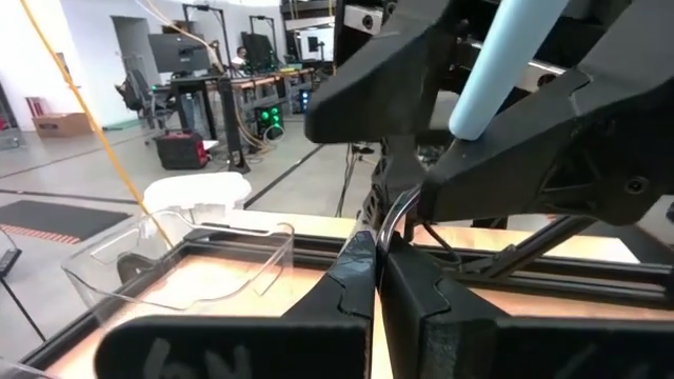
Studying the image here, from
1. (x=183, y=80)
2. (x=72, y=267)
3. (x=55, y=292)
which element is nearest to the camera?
(x=72, y=267)

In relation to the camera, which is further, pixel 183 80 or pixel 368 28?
pixel 183 80

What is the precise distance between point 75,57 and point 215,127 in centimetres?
239.0

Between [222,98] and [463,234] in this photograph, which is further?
[222,98]

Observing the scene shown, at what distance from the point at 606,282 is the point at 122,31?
6.25m

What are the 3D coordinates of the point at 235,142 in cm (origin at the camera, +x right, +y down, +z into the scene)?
(-110.4, -53.0, 361.6)

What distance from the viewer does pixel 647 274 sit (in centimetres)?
44.2

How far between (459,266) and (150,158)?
14.966 ft

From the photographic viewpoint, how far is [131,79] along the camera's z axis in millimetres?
4556

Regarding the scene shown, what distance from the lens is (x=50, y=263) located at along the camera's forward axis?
2221 mm

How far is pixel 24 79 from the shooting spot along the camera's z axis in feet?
16.36

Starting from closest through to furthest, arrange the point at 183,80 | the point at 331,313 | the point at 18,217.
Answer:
the point at 331,313 → the point at 18,217 → the point at 183,80

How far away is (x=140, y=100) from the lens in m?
4.66

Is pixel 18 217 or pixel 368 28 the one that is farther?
pixel 18 217

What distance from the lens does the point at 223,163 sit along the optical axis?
3.76 m

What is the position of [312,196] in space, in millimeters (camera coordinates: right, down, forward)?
(-230, 31, 2882)

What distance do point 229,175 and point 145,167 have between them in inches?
107.74

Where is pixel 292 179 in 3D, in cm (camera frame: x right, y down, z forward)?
(-45.8, -12.7, 331.0)

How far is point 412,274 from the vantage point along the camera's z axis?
0.247ft

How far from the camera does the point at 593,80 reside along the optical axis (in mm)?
76

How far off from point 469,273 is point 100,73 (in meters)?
6.10

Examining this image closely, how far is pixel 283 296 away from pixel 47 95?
6584 millimetres

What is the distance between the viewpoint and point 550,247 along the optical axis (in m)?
0.42
